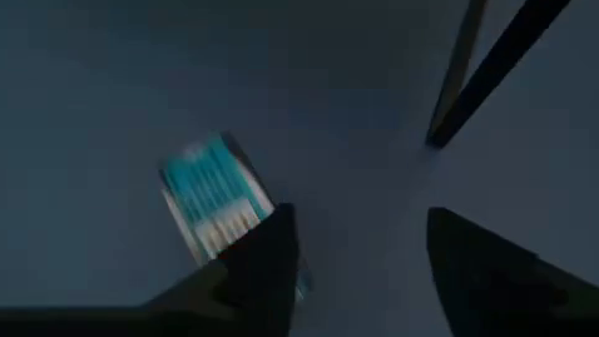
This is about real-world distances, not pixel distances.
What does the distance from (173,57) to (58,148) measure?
9.0cm

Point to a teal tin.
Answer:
(214, 196)

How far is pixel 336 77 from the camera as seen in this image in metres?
0.269

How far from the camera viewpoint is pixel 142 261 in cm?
23.7

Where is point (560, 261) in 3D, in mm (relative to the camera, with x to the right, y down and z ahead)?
(157, 56, 232)

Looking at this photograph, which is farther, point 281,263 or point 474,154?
point 474,154

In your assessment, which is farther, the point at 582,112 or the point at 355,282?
the point at 582,112

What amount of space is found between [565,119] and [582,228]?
0.073 meters

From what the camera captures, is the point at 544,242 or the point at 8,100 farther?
the point at 8,100

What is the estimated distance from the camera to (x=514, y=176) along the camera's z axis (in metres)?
0.247

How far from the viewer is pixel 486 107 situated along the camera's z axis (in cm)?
26.1

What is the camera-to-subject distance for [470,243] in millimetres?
81

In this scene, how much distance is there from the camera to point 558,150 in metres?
0.251

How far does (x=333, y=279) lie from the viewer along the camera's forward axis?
23.2 cm

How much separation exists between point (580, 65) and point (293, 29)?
0.204 metres

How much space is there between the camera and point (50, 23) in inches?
11.13

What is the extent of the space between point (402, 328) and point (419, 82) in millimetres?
155

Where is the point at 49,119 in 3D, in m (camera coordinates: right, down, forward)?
(-0.155, -0.031, 0.263)
